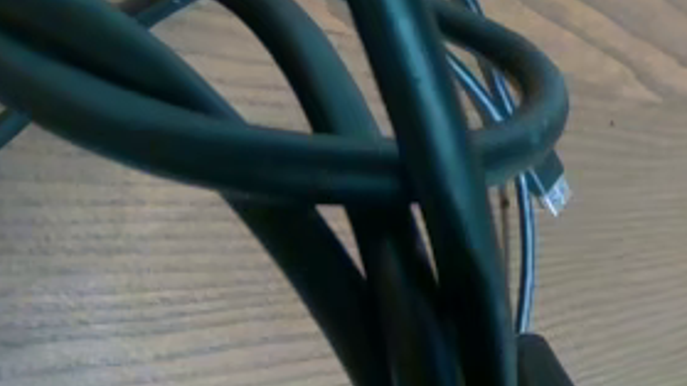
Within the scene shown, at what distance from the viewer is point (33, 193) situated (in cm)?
17.0

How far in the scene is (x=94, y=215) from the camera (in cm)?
17.9

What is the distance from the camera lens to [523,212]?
0.281 m

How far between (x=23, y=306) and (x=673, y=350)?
0.310 meters

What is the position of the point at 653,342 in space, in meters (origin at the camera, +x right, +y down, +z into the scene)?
(0.145, 0.071, 0.365)

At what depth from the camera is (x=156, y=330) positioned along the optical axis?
0.192m

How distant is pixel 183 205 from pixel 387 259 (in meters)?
0.131

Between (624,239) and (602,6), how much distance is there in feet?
0.336

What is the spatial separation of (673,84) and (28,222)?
0.978 ft

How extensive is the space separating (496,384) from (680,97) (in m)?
0.344

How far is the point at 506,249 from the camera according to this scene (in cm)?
27.9

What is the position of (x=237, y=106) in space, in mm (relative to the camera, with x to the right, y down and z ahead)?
(-25, -21, 199)

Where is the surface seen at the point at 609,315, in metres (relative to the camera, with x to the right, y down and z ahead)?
(0.113, 0.053, 0.335)

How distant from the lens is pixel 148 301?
19.0 cm

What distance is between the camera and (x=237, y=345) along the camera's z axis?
0.679 ft

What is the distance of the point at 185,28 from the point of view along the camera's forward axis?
188 millimetres

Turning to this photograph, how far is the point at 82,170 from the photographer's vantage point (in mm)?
177
